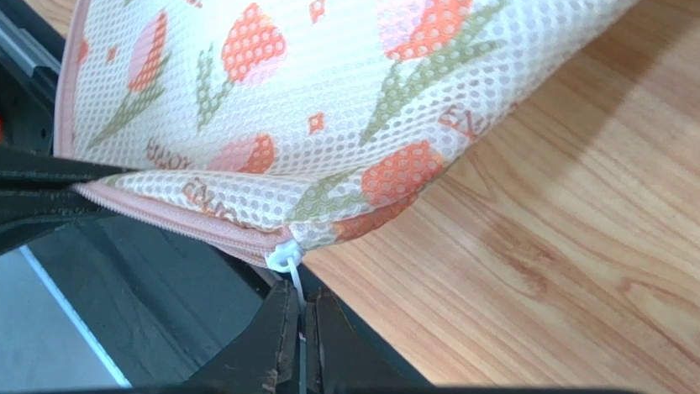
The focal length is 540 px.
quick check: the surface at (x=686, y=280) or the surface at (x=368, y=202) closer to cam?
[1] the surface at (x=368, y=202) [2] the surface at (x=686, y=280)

1

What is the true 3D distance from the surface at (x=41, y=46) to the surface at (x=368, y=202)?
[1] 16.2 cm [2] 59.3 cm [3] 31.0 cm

3

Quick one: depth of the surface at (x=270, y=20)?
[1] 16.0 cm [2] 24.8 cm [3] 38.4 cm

1

